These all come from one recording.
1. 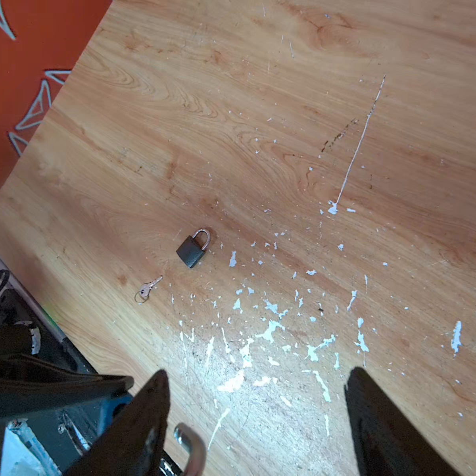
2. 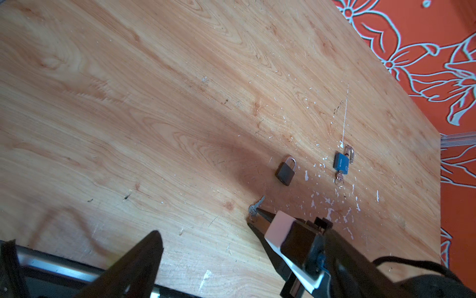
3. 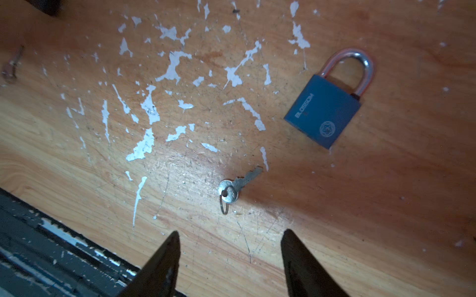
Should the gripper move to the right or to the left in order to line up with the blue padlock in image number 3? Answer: right
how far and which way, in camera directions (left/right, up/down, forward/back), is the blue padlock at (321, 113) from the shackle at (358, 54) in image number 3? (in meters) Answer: left: 0.024; down: 0.037; forward: 0.001
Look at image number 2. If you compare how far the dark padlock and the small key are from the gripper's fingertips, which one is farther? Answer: dark padlock
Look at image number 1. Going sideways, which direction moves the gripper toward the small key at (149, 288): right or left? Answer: left
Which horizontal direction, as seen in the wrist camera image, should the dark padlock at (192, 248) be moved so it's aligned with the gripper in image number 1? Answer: right
